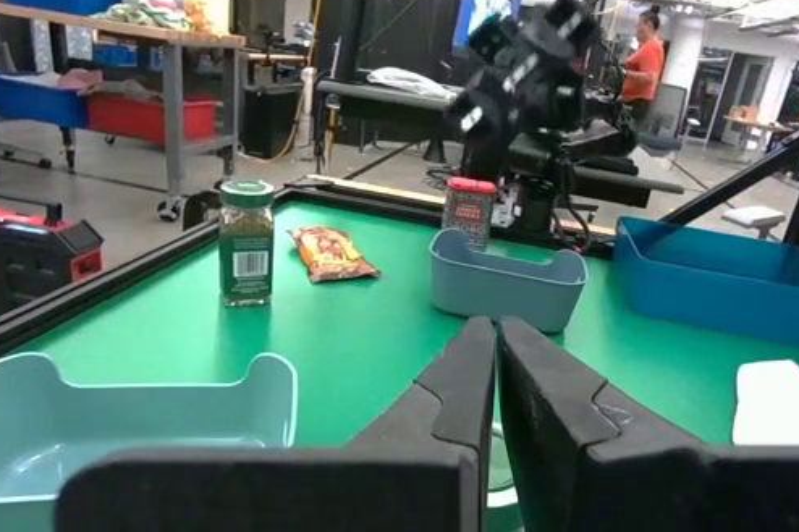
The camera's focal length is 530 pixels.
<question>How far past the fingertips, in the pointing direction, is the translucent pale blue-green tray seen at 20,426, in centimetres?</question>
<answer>12.7 centimetres.</answer>
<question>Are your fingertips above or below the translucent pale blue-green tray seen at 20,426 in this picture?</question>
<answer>The fingertips appear above the translucent pale blue-green tray seen at 20,426 in the picture.</answer>
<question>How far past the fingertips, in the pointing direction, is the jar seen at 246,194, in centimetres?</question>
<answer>33.7 centimetres.</answer>
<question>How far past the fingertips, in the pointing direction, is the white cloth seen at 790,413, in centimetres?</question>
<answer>24.1 centimetres.</answer>
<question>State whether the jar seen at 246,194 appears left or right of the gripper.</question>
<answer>Left, no doubt.</answer>
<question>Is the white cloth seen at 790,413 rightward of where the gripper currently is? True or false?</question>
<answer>true</answer>
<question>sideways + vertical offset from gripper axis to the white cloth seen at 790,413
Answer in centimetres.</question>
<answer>Shift 25.6 centimetres right and 20.6 centimetres down.</answer>
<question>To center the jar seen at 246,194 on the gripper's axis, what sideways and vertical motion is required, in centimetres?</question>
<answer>You'd move 18.3 centimetres left and 5.6 centimetres down.</answer>
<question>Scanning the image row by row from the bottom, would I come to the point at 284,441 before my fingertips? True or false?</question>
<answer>True.</answer>
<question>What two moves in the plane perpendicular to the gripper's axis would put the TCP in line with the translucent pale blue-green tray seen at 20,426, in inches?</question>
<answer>It's 9.3 inches left and 5.0 inches down.</answer>
